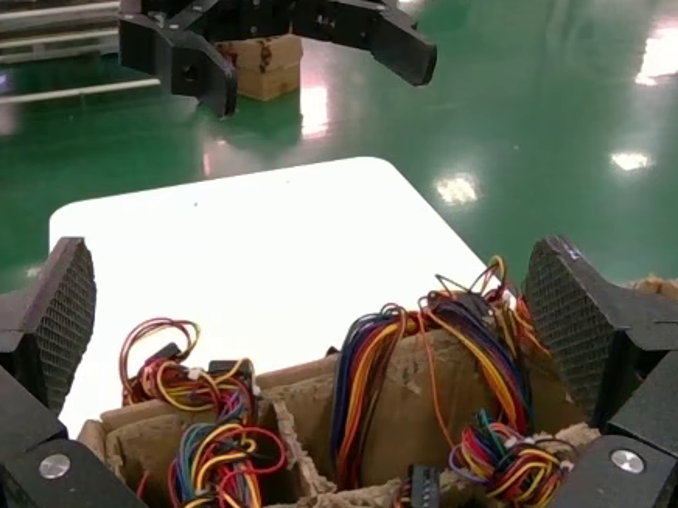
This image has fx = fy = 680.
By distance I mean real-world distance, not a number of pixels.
Going straight from the point at (x=252, y=507) to the point at (x=577, y=187) covers 6.9 feet.
The distance between the camera and the point at (x=252, y=507) comes out to 1.0 feet.
The real-world distance between the point at (x=462, y=8) and the point at (x=344, y=219) is approximately 10.1 feet.
The point at (x=565, y=199) sits 7.2 feet from the camera.
Along the camera's viewing axis, the point at (x=462, y=8) is 12.1 feet out.
The point at (x=577, y=187) sits 7.4 feet from the camera.
